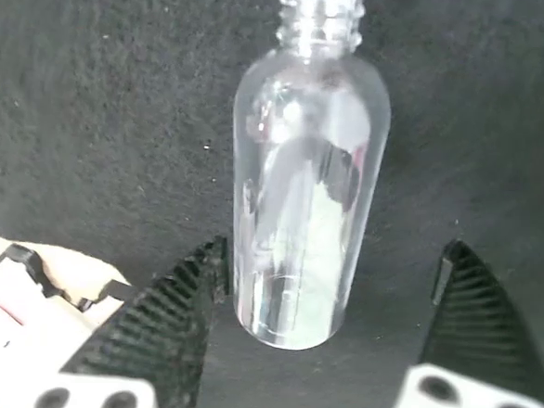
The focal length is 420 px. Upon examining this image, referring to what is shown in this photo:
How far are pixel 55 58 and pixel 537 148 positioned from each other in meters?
0.159

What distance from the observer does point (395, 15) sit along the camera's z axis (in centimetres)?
11.6

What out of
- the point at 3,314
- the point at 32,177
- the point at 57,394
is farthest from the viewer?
the point at 3,314

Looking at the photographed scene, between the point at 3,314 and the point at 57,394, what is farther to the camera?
the point at 3,314

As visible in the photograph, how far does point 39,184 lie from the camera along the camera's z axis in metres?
0.174

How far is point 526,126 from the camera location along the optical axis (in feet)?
0.418

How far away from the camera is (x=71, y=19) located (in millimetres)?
132

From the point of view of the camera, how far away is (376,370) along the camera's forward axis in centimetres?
20.3

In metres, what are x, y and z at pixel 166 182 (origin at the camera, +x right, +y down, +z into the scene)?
(-0.041, -0.009, 0.162)

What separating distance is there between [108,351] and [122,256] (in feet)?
0.359

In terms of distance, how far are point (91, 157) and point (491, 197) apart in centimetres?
14.5

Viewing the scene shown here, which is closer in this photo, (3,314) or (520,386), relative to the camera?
(520,386)

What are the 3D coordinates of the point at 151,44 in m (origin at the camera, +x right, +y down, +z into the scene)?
(-0.038, -0.051, 0.132)

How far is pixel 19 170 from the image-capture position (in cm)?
17.1

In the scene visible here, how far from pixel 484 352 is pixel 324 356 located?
0.128 m

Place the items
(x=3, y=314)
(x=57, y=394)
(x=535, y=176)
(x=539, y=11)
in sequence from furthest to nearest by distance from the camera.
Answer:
(x=3, y=314) > (x=535, y=176) > (x=539, y=11) > (x=57, y=394)

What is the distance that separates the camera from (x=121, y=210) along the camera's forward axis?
0.573 feet

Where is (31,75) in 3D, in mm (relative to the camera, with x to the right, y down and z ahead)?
(-85, -46, 146)

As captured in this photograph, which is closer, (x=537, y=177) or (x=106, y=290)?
(x=537, y=177)

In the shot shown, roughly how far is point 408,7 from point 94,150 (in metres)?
0.119

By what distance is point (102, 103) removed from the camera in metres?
0.147

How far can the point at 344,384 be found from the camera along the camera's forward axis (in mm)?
214

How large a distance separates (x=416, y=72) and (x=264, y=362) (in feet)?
0.512
